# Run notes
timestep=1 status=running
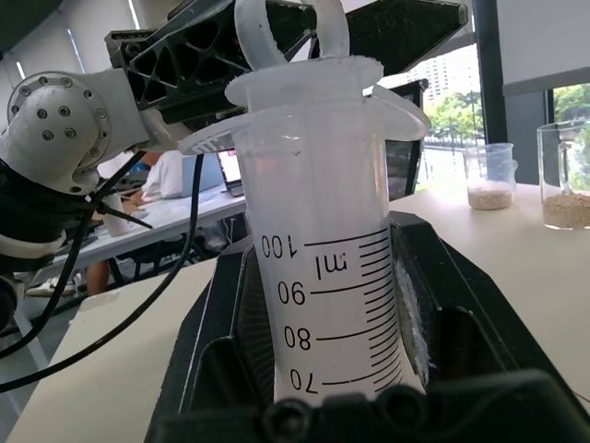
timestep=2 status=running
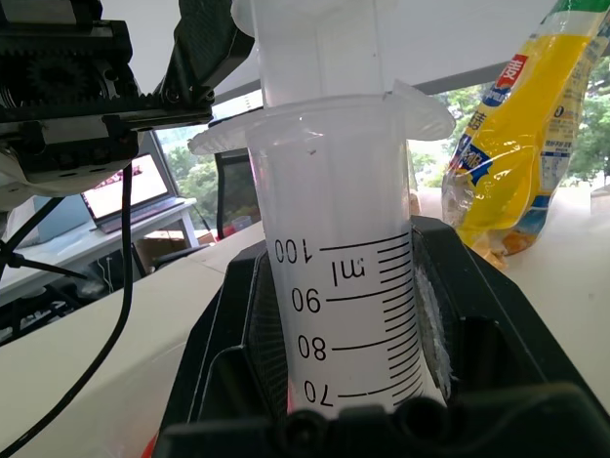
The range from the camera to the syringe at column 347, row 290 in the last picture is 7.6 centimetres.
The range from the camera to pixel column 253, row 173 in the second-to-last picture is 7.7 centimetres.
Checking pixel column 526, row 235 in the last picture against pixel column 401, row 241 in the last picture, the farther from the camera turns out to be pixel column 526, row 235 in the last picture.
